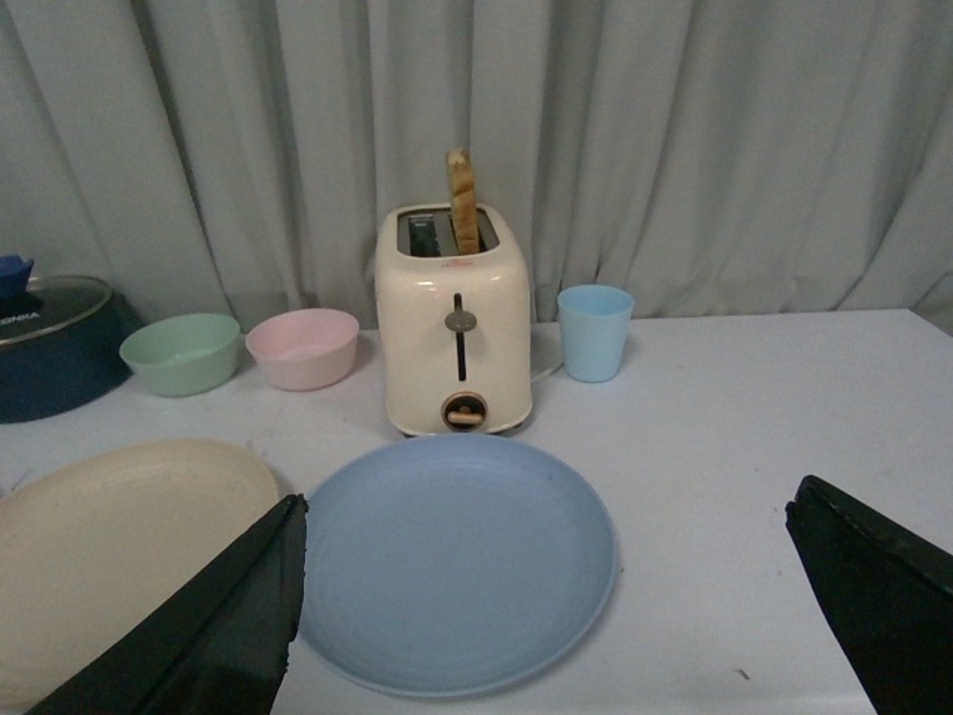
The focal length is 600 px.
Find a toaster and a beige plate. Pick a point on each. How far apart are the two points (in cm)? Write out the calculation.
Toaster: at (451, 306), depth ≈ 45.6 cm
Beige plate: at (107, 535), depth ≈ 44.1 cm
Difference in the image plane ≈ 31.0 cm
Depth difference = 45.6 − 44.1 = 1.5 cm
Distance = √(difference in the image plane² + depth difference²) = √(31.0² + 1.5²) = 31.0 cm
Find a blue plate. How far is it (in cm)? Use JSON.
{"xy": [462, 562], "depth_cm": 41.1}
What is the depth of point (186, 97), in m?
0.569
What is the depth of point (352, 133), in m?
0.587
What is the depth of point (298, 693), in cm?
33.5
